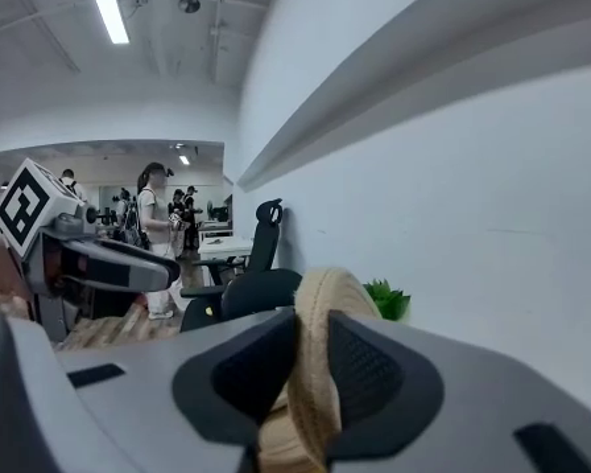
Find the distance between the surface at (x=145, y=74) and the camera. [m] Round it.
2.18 m
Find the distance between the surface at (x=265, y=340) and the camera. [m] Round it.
0.09 m
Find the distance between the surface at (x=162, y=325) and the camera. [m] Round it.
1.69 m
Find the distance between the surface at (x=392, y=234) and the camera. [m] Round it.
0.53 m
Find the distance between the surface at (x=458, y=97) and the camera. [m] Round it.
0.29 m
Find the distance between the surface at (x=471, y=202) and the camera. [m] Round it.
0.32 m
